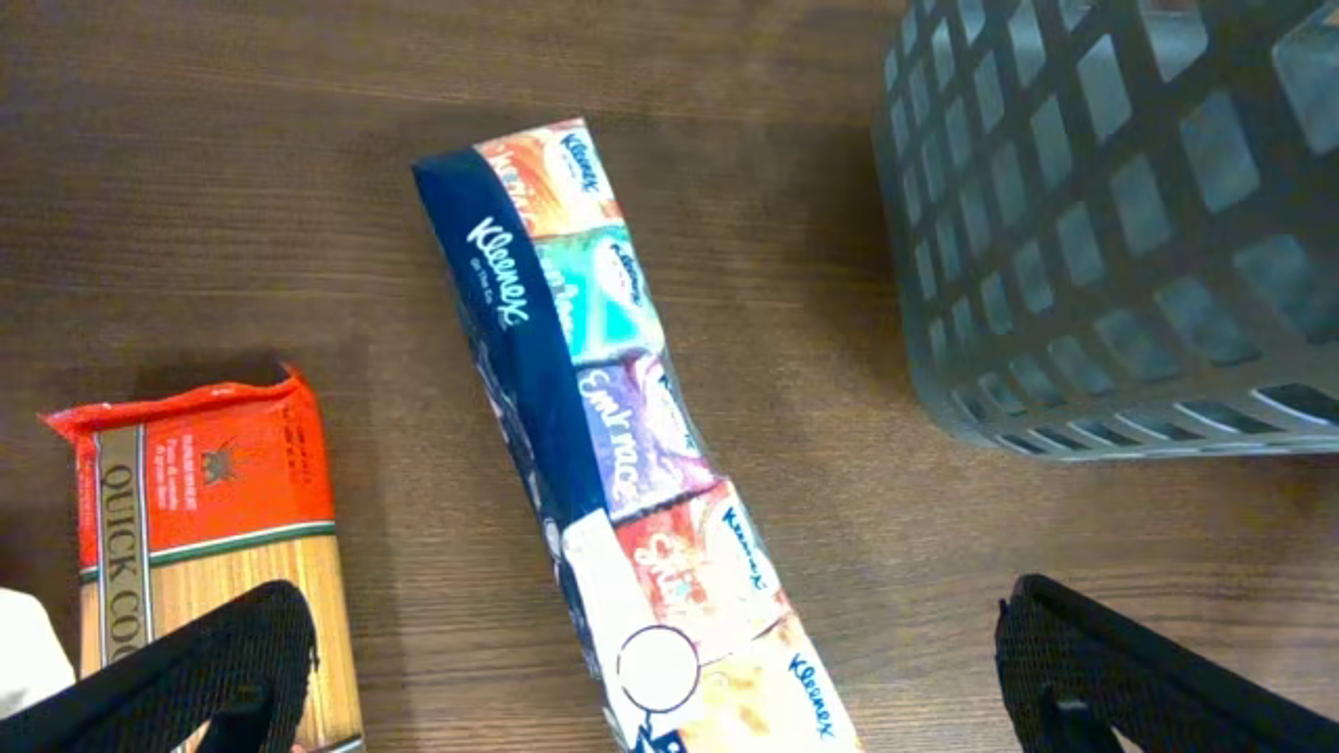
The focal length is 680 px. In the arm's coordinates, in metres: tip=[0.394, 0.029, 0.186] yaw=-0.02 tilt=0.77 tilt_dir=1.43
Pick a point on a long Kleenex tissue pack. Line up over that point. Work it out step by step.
Long Kleenex tissue pack: pixel (607, 438)
Going straight down, the gripper lands at: (617, 602)
Offset right in the image ≈ -0.005 m
Offset up in the image ≈ 0.054 m
Image right, in the arm's axes = (cos(yaw), sin(yaw)) = (cos(-0.02), sin(-0.02)) = (1.000, -0.020)
Image up, in the arm's axes = (-sin(yaw), cos(yaw)) = (0.020, 1.000)
Move = offset right * image right + offset up * image up = -0.005 * (1.000, -0.020) + 0.054 * (0.020, 1.000) = (-0.004, 0.054) m
New position = tip + move = (0.394, 0.029) + (-0.004, 0.054) = (0.390, 0.083) m
Length of the move = sqrt((-0.004)^2 + 0.054^2) = 0.054 m
Lined up before moving (within 0.02 m)? 0.054 >= 0.02, so no
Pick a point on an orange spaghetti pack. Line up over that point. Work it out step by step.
Orange spaghetti pack: pixel (189, 503)
Going straight down, the gripper lands at: (617, 602)
Offset right in the image ≈ -0.152 m
Offset up in the image ≈ 0.031 m
Image right, in the arm's axes = (cos(yaw), sin(yaw)) = (cos(-0.02), sin(-0.02)) = (1.000, -0.020)
Image up, in the arm's axes = (-sin(yaw), cos(yaw)) = (0.020, 1.000)
Move = offset right * image right + offset up * image up = -0.152 * (1.000, -0.020) + 0.031 * (0.020, 1.000) = (-0.151, 0.034) m
New position = tip + move = (0.394, 0.029) + (-0.151, 0.034) = (0.243, 0.063) m
Length of the move = sqrt((-0.151)^2 + 0.034^2) = 0.155 m
Lined up before moving (within 0.02 m)? 0.155 >= 0.02, so no
